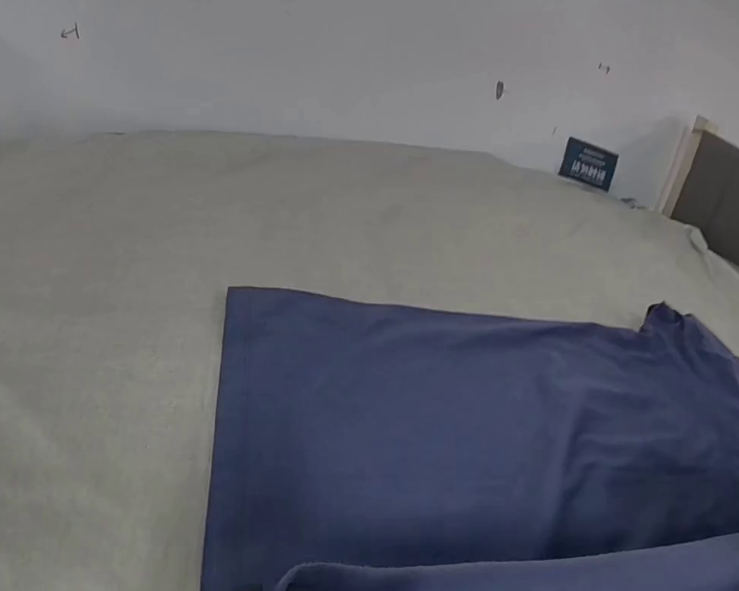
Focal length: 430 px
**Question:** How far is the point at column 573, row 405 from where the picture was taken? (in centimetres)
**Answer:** 32.2 centimetres

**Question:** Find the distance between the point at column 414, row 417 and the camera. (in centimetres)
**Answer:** 27.8 centimetres

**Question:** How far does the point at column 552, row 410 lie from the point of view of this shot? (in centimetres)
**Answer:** 31.2 centimetres

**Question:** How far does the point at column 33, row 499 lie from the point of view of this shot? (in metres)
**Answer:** 0.166 metres

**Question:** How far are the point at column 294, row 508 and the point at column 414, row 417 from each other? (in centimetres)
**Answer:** 10.5 centimetres

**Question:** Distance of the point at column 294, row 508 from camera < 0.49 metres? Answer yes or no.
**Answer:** yes

